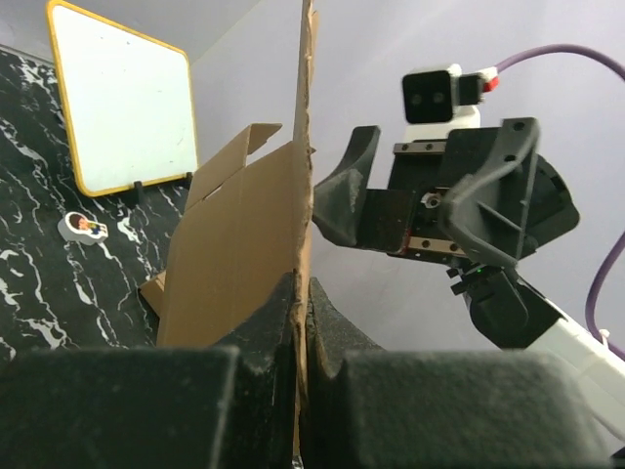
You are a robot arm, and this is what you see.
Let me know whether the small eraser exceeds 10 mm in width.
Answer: Yep
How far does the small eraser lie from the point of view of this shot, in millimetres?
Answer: Around 421 mm.
